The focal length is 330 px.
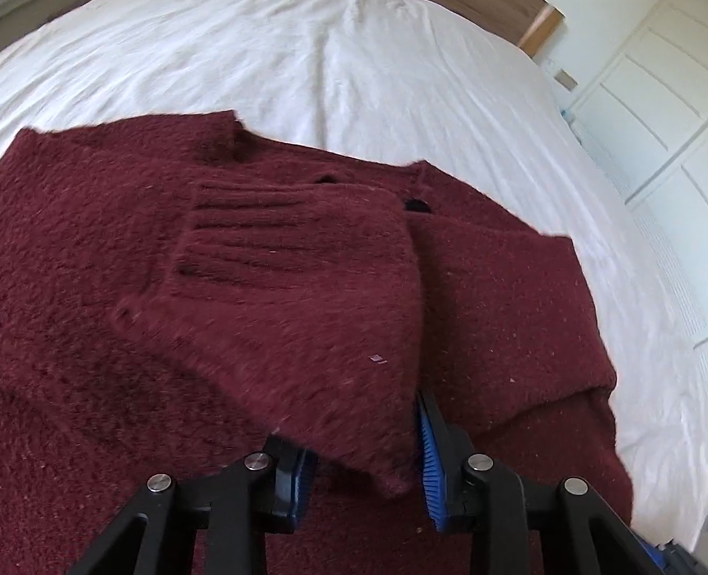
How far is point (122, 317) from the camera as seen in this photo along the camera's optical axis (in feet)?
0.383

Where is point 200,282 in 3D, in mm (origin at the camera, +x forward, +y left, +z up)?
(127, 63, 3)

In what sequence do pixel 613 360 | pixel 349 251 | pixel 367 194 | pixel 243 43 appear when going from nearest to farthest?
pixel 349 251 < pixel 367 194 < pixel 613 360 < pixel 243 43

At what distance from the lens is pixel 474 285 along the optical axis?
0.703ft

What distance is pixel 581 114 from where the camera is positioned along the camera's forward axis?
1.524 m

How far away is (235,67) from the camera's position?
295 mm

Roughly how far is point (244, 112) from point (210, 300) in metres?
0.210

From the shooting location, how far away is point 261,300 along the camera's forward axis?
0.125 meters

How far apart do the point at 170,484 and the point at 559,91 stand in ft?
7.547

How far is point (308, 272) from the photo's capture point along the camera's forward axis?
0.139 metres

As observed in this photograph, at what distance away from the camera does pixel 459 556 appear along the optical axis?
12.2 cm

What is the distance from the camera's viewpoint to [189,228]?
143 millimetres

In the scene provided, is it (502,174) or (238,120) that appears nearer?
(238,120)

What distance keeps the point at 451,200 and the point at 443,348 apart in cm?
14.5

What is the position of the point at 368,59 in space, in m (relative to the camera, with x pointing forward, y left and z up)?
(0.456, -0.020, 0.377)

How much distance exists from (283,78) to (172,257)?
11.05 inches

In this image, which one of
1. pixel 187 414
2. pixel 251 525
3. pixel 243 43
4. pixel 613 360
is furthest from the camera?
pixel 243 43

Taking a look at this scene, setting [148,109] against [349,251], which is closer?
[349,251]

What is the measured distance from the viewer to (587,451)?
184 millimetres

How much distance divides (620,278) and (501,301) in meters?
0.367

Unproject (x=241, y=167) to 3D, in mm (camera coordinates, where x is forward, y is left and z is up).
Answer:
(202, 75, 80)

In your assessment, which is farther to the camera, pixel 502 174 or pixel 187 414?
pixel 502 174

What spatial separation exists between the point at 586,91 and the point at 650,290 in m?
1.799
